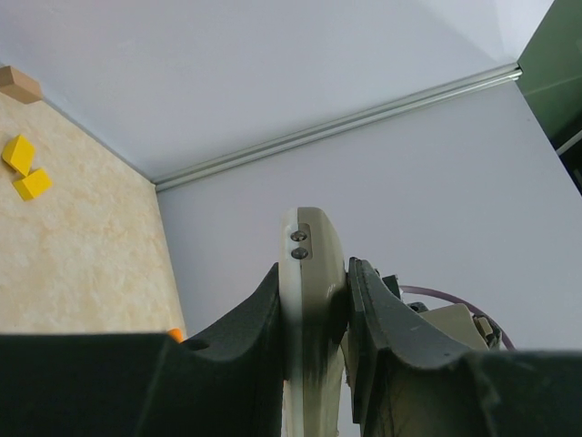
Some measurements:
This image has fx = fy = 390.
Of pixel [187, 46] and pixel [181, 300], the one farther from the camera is pixel [181, 300].
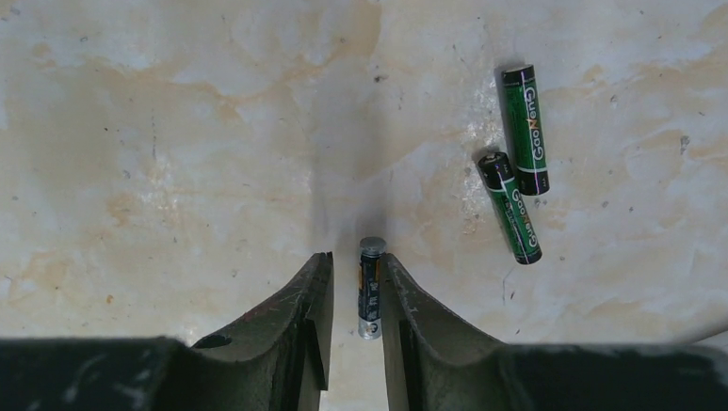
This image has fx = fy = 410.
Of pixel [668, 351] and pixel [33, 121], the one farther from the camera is pixel [33, 121].
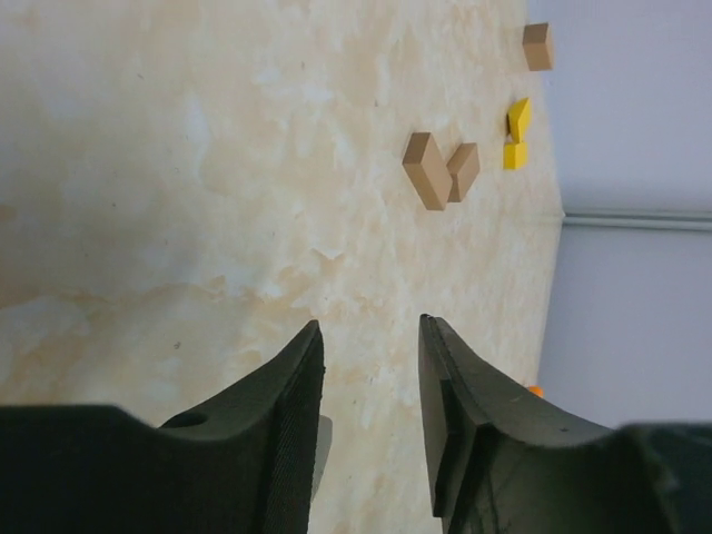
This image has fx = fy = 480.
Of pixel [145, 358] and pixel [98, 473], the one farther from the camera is pixel [145, 358].
